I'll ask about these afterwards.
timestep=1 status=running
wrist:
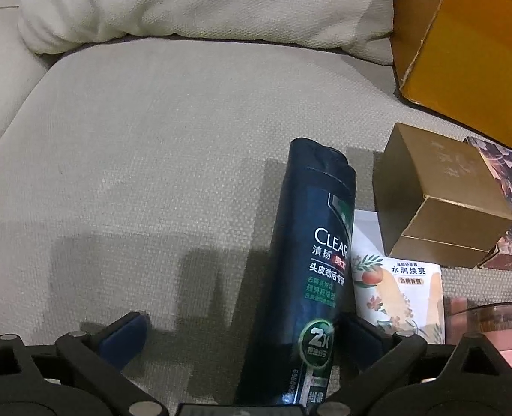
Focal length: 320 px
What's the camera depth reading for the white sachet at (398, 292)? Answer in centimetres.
13.5 centimetres
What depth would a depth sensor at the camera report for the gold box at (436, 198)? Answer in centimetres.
11.7 centimetres
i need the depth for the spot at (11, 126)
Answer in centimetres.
23.6 centimetres
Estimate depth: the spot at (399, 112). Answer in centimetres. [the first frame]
22.4 centimetres
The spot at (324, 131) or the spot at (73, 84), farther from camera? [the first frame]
the spot at (73, 84)
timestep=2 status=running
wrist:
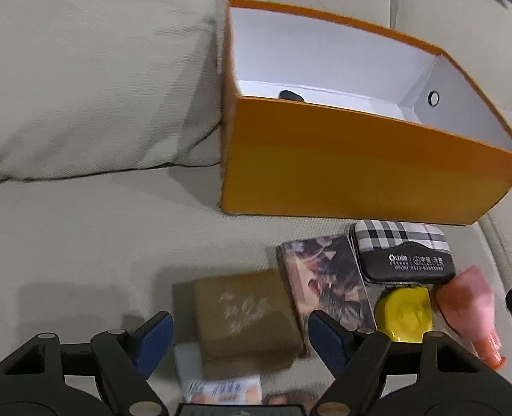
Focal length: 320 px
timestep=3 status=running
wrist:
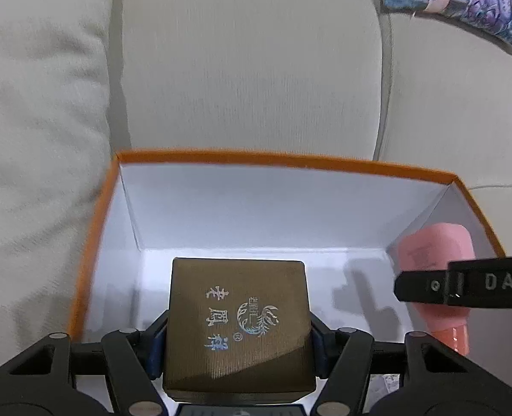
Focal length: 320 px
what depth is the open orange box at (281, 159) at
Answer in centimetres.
24.1 centimetres
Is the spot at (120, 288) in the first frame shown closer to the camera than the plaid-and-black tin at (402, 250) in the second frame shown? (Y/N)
Y
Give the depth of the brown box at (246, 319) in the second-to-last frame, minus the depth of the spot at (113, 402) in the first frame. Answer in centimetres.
12.3 centimetres
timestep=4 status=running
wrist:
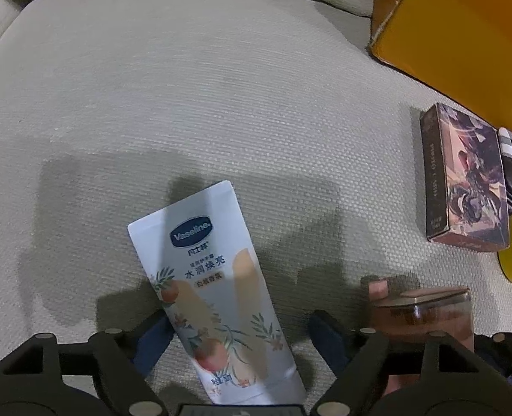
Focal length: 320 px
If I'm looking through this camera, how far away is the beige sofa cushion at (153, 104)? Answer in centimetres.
18.4 centimetres
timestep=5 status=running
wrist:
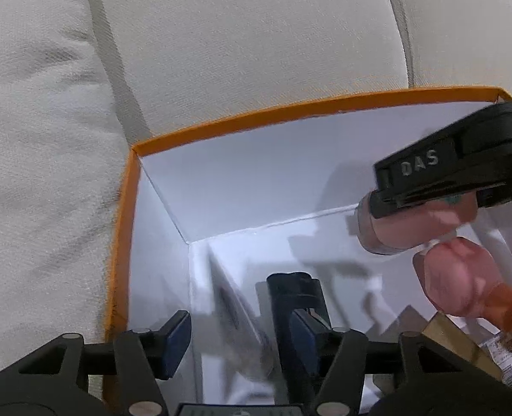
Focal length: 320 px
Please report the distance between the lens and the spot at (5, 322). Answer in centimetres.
17.0 centimetres
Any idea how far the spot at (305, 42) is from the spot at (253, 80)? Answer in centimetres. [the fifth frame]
7.4 centimetres
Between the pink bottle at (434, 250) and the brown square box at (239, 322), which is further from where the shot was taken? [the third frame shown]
the pink bottle
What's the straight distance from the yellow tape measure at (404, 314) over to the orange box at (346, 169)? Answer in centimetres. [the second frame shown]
12.3 centimetres
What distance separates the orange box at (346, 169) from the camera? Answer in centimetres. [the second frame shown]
22.8 centimetres
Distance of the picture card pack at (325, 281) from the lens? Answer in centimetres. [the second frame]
22.7 centimetres
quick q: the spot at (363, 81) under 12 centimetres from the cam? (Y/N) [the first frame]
N
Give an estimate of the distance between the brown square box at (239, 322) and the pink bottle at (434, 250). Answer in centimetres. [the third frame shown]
12.9 centimetres
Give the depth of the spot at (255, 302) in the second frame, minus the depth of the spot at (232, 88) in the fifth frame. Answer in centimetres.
-13.4 centimetres
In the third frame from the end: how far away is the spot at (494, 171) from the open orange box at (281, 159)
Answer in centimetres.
50.0 centimetres
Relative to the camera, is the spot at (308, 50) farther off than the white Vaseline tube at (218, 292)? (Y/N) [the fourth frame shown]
Y
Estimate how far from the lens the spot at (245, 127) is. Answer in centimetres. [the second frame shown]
19.2 centimetres
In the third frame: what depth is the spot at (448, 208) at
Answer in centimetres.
26.7 centimetres
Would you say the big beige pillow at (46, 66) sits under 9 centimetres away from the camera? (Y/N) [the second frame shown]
N
